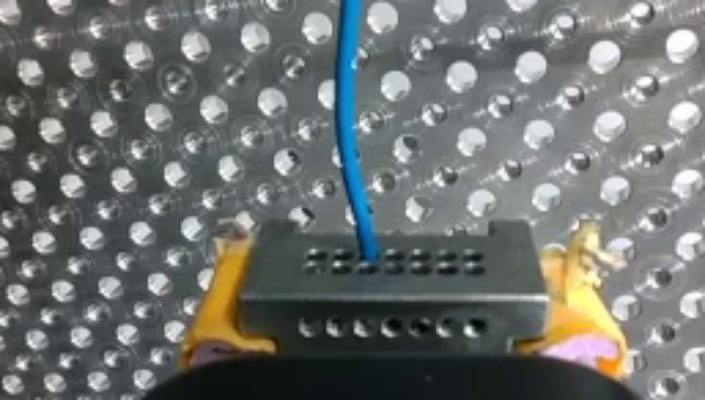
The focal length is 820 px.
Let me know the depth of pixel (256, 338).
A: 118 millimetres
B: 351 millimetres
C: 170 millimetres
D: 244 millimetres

A

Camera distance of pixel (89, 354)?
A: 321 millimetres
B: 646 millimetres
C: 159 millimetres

A

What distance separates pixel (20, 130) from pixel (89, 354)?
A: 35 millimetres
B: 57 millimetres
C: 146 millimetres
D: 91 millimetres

D

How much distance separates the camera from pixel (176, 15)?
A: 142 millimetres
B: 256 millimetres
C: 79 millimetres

B

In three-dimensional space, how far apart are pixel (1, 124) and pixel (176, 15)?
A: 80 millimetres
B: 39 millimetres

A

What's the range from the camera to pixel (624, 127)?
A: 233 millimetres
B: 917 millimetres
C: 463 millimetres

A

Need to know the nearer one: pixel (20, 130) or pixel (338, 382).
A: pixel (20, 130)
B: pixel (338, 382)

B

